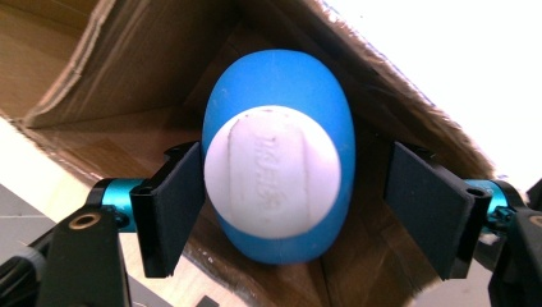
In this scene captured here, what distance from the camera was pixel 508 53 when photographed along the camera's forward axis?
0.23 meters

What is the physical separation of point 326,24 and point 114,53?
80mm

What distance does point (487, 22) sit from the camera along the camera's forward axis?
0.748 ft

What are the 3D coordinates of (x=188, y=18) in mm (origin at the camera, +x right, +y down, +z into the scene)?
(-45, -73, 150)

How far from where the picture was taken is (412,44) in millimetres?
235

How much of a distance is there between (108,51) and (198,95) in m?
0.15

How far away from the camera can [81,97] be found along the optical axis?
10.6cm

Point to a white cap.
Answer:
(271, 169)

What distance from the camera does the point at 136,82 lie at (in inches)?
5.56

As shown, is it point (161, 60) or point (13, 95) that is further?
point (161, 60)

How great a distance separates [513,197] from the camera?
0.07m

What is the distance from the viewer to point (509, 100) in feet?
0.79

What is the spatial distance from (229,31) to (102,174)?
0.17 meters

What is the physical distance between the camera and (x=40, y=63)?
139 millimetres

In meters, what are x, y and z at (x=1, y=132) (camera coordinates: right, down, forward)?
(-0.285, -0.022, 0.292)

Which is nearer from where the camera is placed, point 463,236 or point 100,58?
point 463,236

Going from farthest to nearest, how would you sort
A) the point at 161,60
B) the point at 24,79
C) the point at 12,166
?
the point at 12,166 → the point at 161,60 → the point at 24,79

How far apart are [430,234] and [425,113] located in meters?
0.04
